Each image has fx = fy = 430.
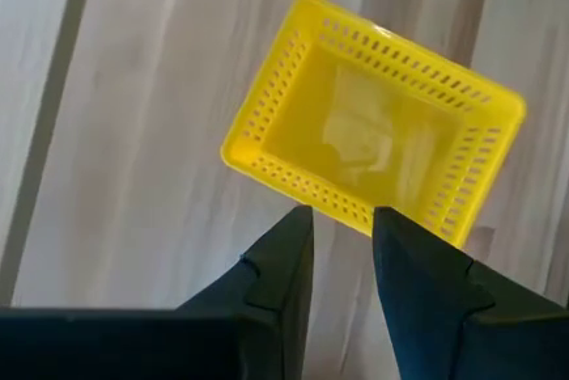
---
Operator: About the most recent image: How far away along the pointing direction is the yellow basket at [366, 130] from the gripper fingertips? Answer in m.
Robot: 0.198 m
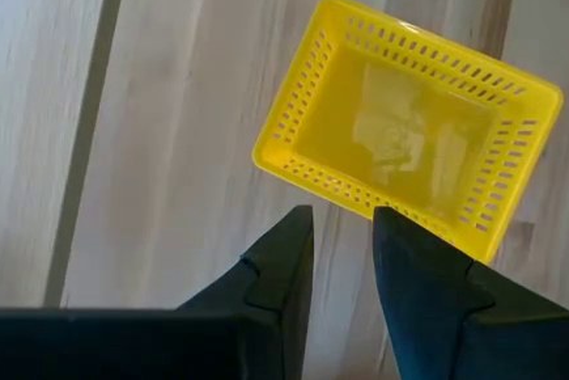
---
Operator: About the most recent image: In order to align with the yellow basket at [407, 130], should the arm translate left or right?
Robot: right
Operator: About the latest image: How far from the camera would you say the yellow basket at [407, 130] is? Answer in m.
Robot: 0.303 m
